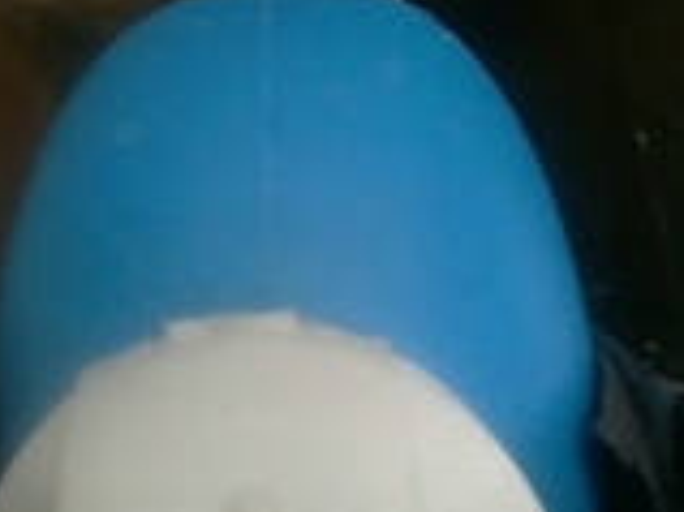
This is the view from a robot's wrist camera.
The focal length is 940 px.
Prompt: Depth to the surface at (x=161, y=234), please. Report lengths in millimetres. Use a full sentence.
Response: The camera is separated from the surface at (x=161, y=234) by 76 mm.

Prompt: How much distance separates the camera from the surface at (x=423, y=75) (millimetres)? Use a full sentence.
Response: The distance from the camera to the surface at (x=423, y=75) is 91 mm.

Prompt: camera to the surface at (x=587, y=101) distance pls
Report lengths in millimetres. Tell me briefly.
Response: The depth at the surface at (x=587, y=101) is 149 mm.

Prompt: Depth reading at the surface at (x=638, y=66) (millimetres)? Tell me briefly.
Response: The surface at (x=638, y=66) sits 130 mm from the camera.

